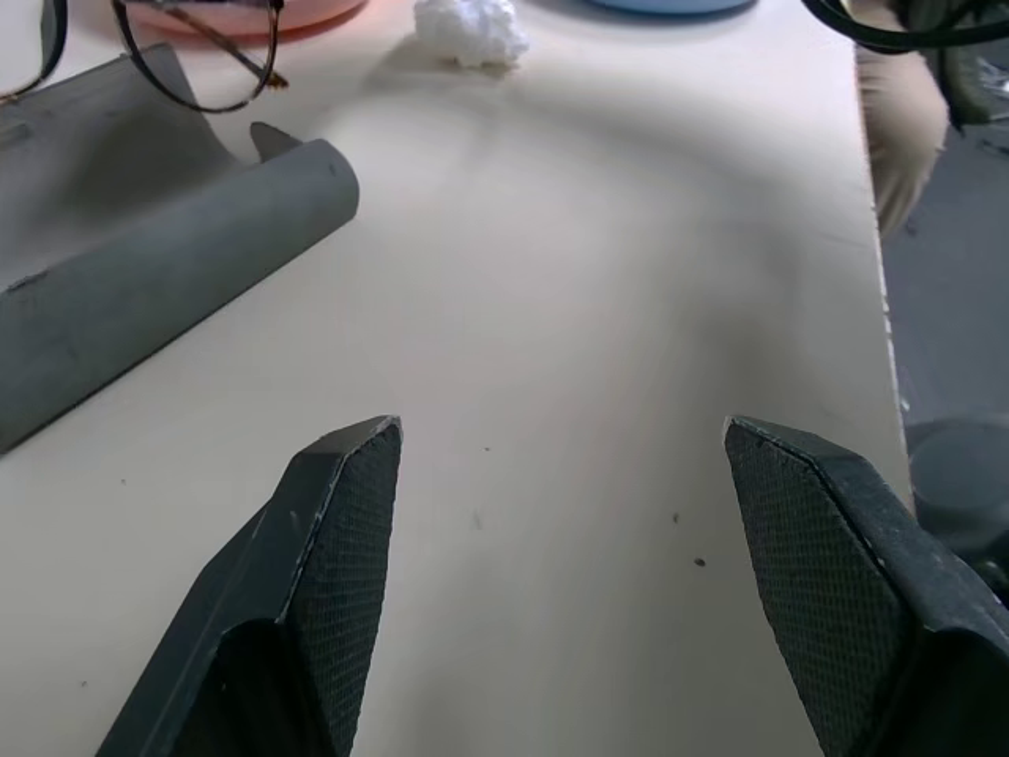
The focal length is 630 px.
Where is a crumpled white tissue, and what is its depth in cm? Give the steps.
Pixel: (470, 29)
Opposite edges: (417, 35), (522, 35)
Apparent span = 522 - 417 = 105 px
True span ~ 6.0 cm
Depth = focal length * true span / apparent span = 630 * 6.0 / 105 = 36.0 cm
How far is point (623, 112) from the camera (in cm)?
31.9
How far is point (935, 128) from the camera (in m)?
0.866
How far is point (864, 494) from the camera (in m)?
0.071
